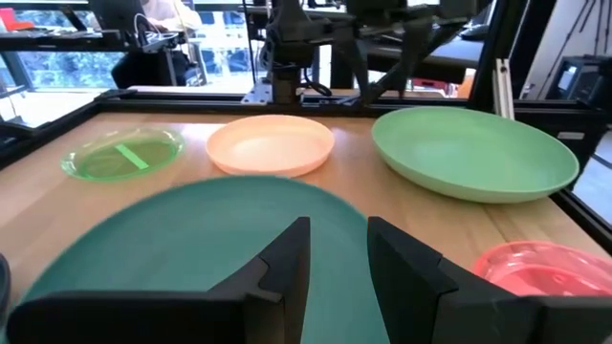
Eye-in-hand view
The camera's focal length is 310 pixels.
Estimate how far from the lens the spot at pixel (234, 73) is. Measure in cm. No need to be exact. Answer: Measured from the camera, the spot at pixel (234, 73) is 267 cm away.
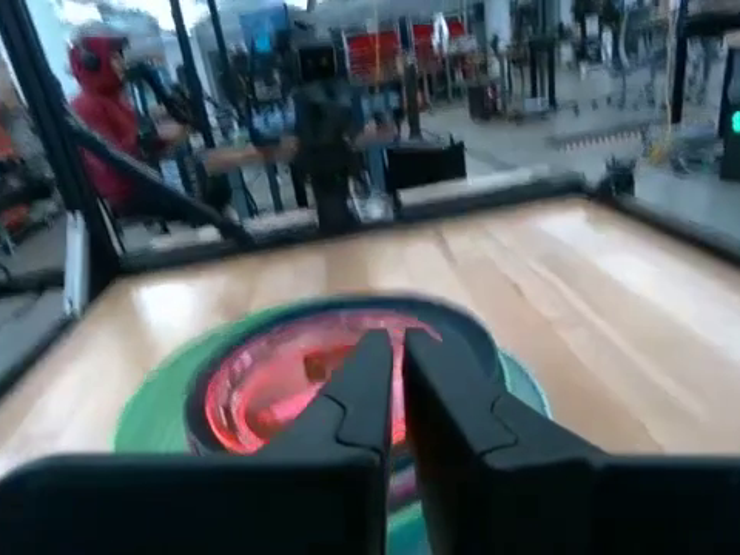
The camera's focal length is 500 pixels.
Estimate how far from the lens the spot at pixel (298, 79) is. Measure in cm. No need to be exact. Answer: Measured from the camera, the spot at pixel (298, 79) is 57 cm away.
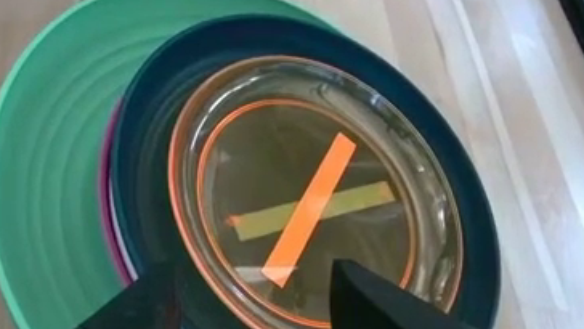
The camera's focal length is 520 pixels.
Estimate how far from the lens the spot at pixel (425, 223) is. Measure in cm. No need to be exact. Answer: Measured from the camera, the spot at pixel (425, 223) is 27 cm away.
